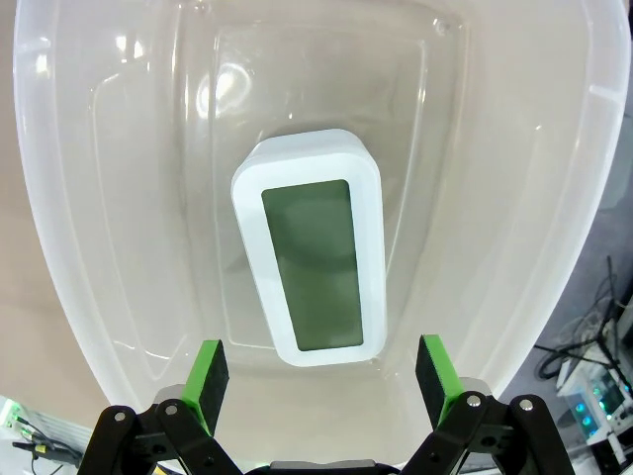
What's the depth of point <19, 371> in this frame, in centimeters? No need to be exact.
34 centimeters
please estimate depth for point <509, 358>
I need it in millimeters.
154 millimeters
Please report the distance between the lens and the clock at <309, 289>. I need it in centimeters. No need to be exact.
19 centimeters
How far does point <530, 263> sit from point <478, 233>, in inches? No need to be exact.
2 inches
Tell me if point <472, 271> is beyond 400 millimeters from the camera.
no
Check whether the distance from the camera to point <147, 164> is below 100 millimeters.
no
